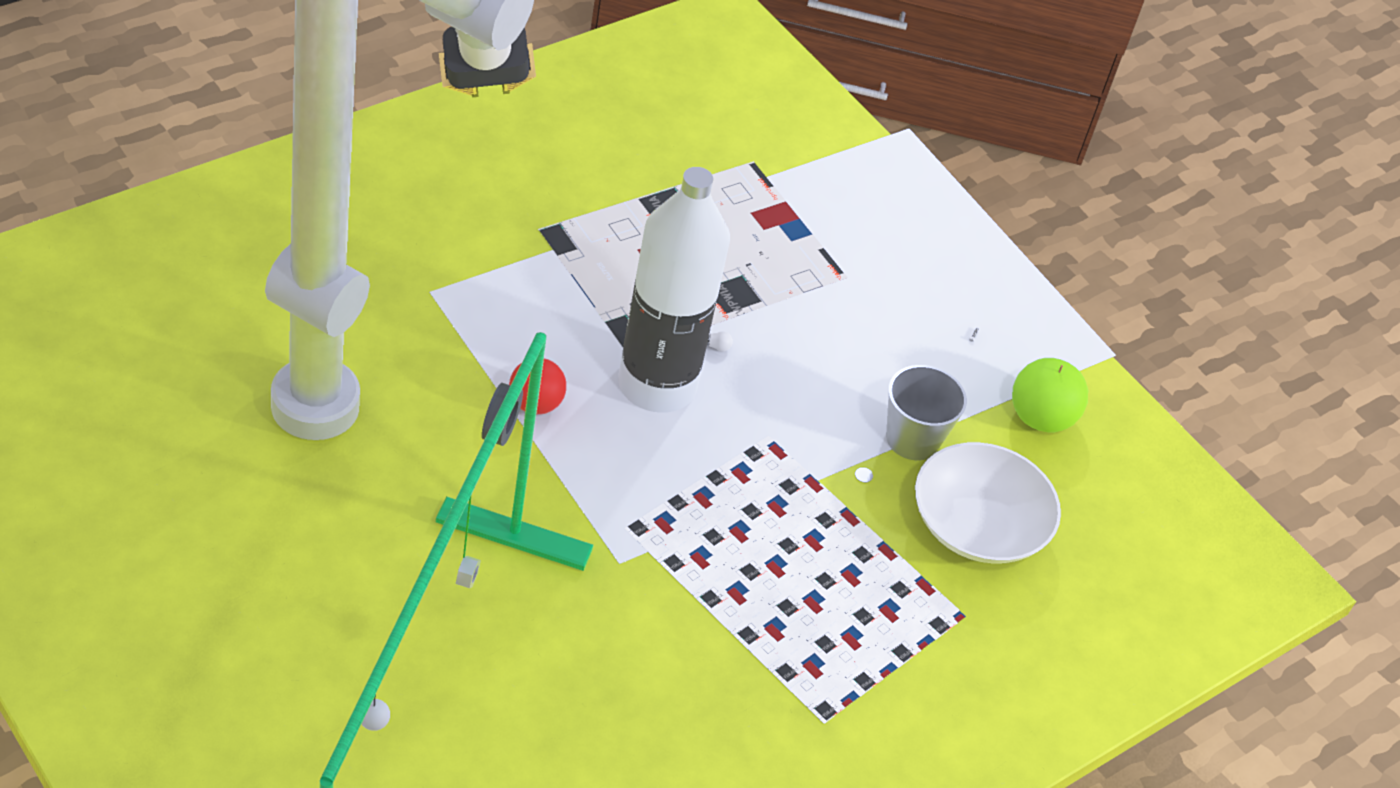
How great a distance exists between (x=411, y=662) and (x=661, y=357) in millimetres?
425

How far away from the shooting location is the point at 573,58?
2.736 metres

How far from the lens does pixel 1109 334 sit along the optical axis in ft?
11.452

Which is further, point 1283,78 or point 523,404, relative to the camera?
point 1283,78

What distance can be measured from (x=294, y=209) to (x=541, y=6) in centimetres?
181.2

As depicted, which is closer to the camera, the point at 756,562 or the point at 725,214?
the point at 756,562

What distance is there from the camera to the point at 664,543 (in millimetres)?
2263

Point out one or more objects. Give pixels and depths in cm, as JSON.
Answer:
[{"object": "nut", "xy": [468, 572], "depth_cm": 197.2}]

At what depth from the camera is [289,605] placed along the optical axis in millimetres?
2149

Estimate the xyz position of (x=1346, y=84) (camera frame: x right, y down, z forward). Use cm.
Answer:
(117.7, -56.4, 399.6)

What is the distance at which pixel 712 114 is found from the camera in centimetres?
270.5

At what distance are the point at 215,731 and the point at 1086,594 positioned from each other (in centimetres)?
90.0

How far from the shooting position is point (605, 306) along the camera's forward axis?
2468 mm

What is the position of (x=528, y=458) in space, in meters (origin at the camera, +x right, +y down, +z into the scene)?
(-0.167, 0.063, 2.140)

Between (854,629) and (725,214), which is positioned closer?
(854,629)

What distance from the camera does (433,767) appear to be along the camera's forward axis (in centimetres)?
205.5

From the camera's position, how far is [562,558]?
2.220 m

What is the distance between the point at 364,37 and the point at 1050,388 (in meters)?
1.720
